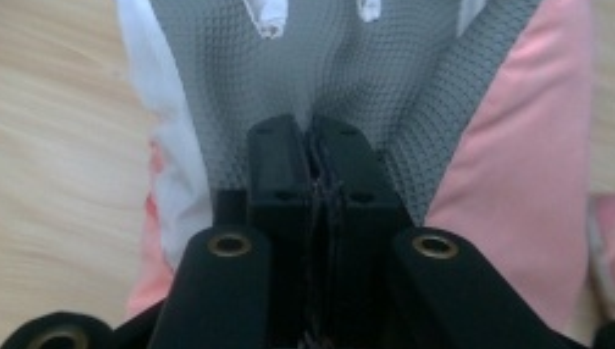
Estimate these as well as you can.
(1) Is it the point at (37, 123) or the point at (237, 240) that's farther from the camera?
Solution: the point at (37, 123)
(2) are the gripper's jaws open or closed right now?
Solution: they look closed, or very nearly so.
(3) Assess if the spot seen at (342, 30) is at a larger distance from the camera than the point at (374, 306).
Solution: yes
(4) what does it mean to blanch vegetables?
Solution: boil briefly, then cool in ice water
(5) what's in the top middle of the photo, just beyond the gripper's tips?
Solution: it's a fabric item with a grey textured panel and some white bits on it.
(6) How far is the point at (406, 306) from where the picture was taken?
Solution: 70 millimeters
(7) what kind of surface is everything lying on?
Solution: it's a light surface with a wood grain look.
